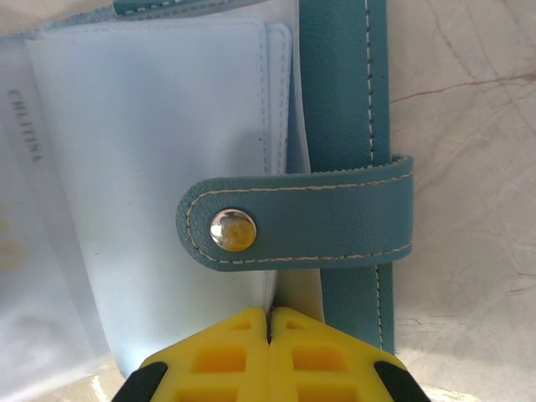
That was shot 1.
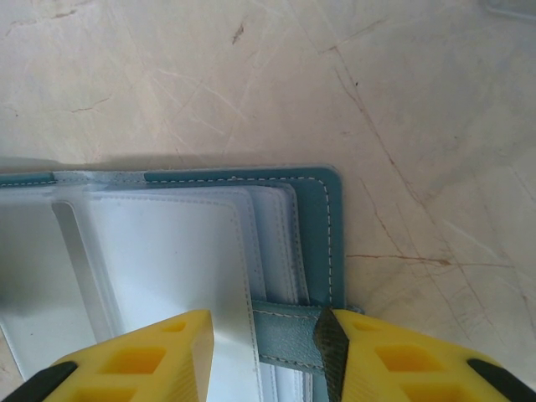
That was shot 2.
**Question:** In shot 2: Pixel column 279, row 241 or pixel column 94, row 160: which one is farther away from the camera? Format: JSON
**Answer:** {"estimate": "pixel column 94, row 160"}

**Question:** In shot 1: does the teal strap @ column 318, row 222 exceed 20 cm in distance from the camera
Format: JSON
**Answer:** {"estimate": false}

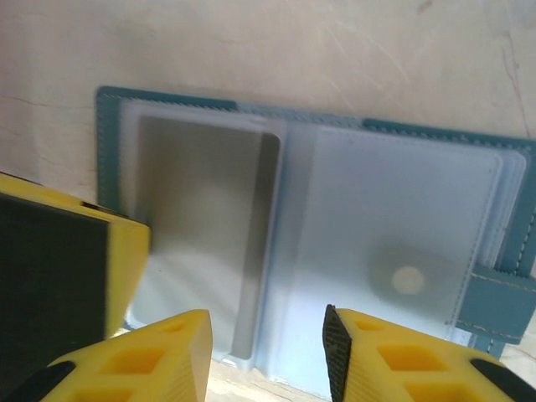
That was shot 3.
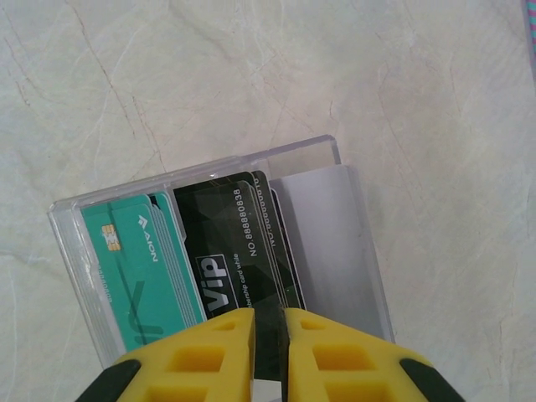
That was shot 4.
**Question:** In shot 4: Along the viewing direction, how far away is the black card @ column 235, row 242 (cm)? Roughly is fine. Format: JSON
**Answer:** {"estimate_cm": 13}

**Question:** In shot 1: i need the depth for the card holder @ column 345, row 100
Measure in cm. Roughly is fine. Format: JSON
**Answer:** {"estimate_cm": 7}

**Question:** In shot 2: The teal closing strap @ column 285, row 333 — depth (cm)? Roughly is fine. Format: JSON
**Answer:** {"estimate_cm": 9}

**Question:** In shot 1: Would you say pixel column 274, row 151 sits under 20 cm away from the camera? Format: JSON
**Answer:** {"estimate": true}

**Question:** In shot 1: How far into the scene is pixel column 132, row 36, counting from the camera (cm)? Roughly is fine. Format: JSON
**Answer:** {"estimate_cm": 7}

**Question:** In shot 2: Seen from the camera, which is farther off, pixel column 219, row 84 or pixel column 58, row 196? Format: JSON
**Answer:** {"estimate": "pixel column 58, row 196"}

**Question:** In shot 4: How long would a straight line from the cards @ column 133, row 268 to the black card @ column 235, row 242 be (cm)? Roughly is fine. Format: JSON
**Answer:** {"estimate_cm": 4}

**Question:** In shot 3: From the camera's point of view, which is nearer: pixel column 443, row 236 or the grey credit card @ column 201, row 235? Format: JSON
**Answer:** {"estimate": "pixel column 443, row 236"}

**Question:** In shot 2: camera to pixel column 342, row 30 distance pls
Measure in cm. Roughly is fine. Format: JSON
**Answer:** {"estimate_cm": 7}

